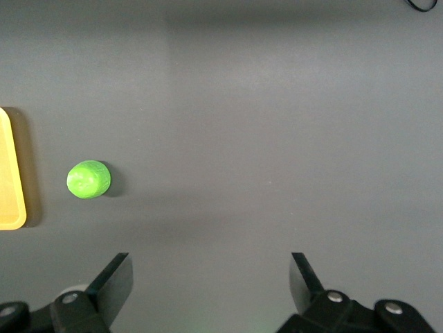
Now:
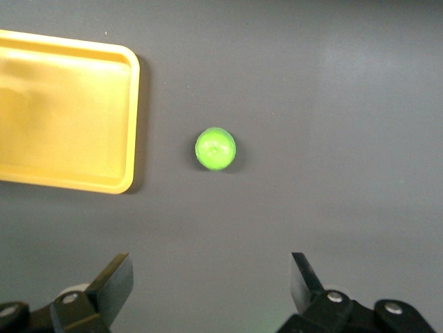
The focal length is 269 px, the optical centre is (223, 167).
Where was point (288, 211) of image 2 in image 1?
[173, 223]
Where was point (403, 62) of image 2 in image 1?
[244, 77]
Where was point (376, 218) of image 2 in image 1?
[255, 219]
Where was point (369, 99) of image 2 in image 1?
[222, 114]
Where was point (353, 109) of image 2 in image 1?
[209, 125]
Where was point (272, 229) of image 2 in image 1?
[162, 241]
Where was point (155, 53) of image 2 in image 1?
[26, 103]
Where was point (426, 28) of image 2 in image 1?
[257, 45]
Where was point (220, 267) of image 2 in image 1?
hidden
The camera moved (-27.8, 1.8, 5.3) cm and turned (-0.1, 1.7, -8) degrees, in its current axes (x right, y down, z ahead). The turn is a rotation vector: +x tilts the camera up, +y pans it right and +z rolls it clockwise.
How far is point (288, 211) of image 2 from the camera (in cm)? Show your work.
Same point in image 1: (173, 223)
Lens distortion: small
Corrected for the turn = (173, 223) rotated by (0.1, -1.7, 8) degrees = (157, 215)
Shift in x = 157 − 288 = -131 px
Pixels from centre = 157 − 223 = -66 px
Depth = (focal length × move right − pixels from centre × move ahead) / shift = (269 × (-27.8) − (-66) × 5.3) / (-131) = (-7478.2 − (-349.8)) / (-131) = -7128.4 / (-131) = 54.4 cm
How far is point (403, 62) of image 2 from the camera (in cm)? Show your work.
Same point in image 1: (244, 77)
Lens distortion: small
Corrected for the turn = (244, 77) rotated by (0.1, -1.7, 8) degrees = (248, 80)
Shift in x = 248 − 403 = -155 px
Pixels from centre = 248 − 223 = 25 px
Depth = (focal length × move right − pixels from centre × move ahead) / shift = (269 × (-27.8) − 25 × 5.3) / (-155) = (-7478.2 − 132.5) / (-155) = -7610.7 / (-155) = 49.1 cm
